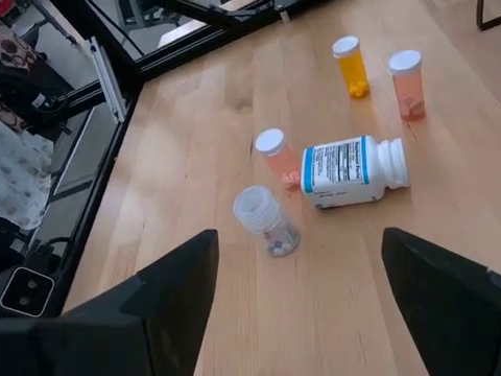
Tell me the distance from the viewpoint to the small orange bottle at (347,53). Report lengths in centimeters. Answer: 32.5 centimetres.
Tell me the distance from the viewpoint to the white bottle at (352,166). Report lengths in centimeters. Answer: 26.5 centimetres.
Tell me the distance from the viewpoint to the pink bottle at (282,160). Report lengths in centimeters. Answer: 29.6 centimetres.
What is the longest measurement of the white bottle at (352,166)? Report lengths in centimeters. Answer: 8.2 centimetres.
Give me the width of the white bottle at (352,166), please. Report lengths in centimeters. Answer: 5.1 centimetres.
